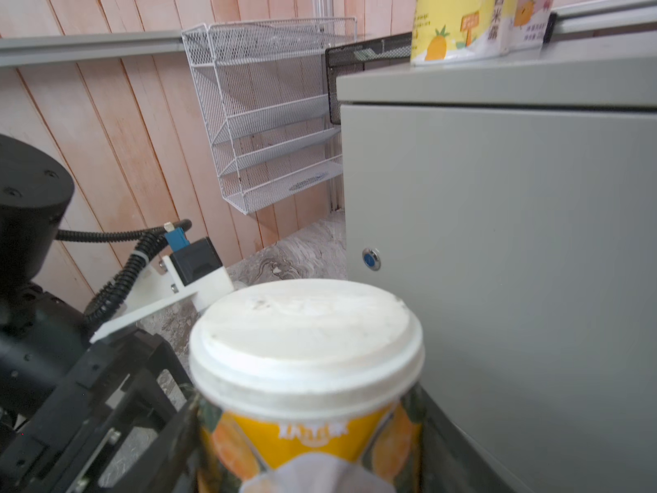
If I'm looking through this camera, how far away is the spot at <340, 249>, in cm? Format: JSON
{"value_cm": 66.1}
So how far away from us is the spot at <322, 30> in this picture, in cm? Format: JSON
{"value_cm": 62.8}
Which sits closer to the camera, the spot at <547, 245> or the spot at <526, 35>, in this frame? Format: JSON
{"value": "spot at <547, 245>"}
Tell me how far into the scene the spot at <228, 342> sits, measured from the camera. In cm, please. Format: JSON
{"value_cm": 6.3}
